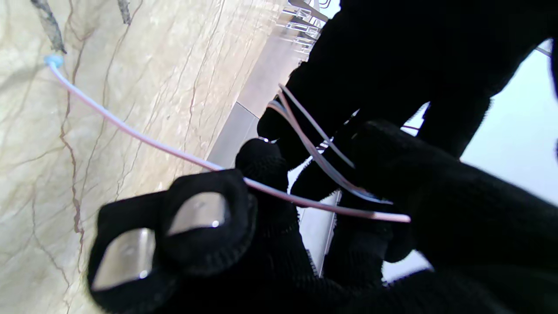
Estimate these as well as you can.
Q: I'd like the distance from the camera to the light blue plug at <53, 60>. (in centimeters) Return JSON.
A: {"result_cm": 13.7}
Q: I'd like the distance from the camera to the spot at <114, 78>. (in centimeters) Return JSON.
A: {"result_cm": 18.4}
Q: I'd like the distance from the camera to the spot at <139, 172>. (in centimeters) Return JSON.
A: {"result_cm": 26.0}
